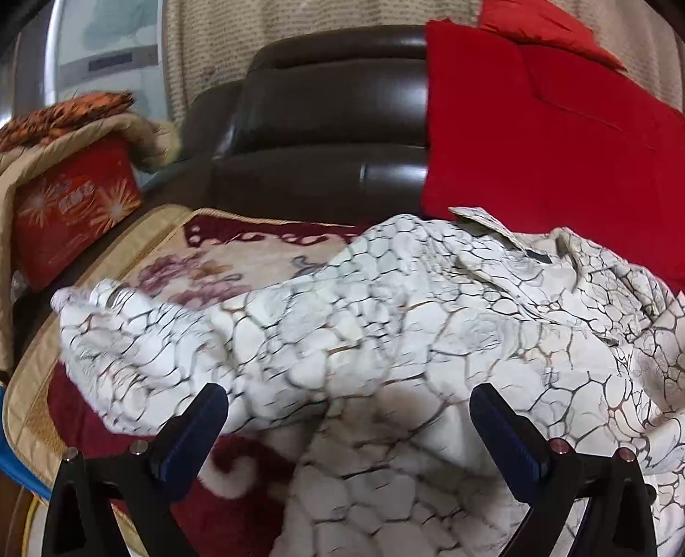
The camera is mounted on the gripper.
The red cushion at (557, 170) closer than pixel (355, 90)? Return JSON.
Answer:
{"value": true}
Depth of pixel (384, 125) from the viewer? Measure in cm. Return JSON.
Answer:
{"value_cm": 48.3}
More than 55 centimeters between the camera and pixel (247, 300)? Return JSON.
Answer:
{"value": false}
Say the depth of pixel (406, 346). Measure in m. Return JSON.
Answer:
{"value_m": 0.180}
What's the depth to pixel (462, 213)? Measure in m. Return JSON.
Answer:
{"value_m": 0.301}
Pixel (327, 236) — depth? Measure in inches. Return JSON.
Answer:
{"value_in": 16.3}
